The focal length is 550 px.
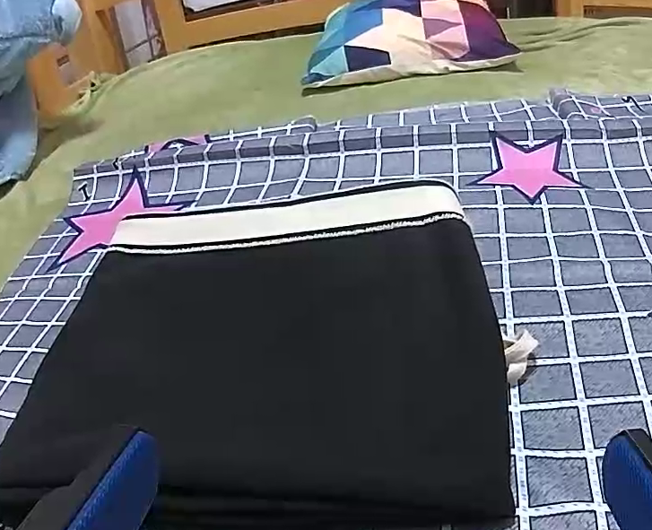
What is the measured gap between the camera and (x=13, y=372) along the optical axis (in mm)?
438

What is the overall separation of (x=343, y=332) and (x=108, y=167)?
51.0 cm

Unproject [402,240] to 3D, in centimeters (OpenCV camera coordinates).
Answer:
(5.3, -1.7, 38.4)

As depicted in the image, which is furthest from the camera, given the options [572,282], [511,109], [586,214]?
[511,109]

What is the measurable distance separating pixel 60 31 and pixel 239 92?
1.164ft

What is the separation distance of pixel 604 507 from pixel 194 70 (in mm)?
1129

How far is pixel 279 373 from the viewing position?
0.326 m

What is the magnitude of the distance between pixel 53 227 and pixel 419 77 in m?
0.606

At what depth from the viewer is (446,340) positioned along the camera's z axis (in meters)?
0.320

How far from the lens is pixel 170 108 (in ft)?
3.264

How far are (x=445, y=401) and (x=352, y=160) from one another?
15.31 inches

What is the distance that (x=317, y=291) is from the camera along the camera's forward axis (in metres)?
0.372

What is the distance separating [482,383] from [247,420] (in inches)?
5.29

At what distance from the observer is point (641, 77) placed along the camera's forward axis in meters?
0.768

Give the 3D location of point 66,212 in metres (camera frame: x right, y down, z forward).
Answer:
(-0.353, -0.072, 0.692)

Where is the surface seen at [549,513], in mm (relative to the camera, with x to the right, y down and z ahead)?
(118, 134, 259)

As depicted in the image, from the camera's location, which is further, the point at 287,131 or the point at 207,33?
the point at 207,33

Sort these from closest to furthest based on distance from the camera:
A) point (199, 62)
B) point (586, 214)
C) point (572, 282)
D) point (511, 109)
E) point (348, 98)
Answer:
point (572, 282)
point (586, 214)
point (511, 109)
point (348, 98)
point (199, 62)

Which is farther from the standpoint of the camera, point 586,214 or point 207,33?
point 207,33

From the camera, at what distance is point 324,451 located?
27.8 centimetres

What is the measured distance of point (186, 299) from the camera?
1.313 feet

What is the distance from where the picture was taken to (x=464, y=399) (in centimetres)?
29.1
